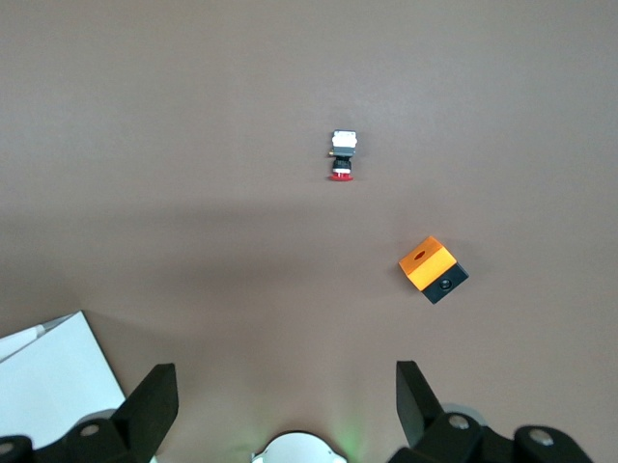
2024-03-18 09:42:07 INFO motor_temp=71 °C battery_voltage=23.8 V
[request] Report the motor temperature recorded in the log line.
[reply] 71 °C
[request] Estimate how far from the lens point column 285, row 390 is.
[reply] Point column 285, row 390 sits about 71 cm away.
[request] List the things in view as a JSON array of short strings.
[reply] ["small white, gray, black and red object", "orange and black block", "white flat-sided object", "rounded white object", "black gripper parts", "grayish-beige surface"]
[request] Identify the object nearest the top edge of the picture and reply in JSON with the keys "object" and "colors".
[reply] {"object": "small toy-like item", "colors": ["white", "gray", "black", "red"]}
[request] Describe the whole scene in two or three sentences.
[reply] A plain grayish-beige surface holds two small, well-separated objects, one of them two-toned and blocky and the other narrow with several colored sections. Black gripper parts with round metal fasteners reach in from the bottom corners. A white, flat-sided object sits at the lower left, and a rounded white shape shows at the bottom edge.
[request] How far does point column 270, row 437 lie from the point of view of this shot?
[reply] Roughly 73 cm from the viewpoint.
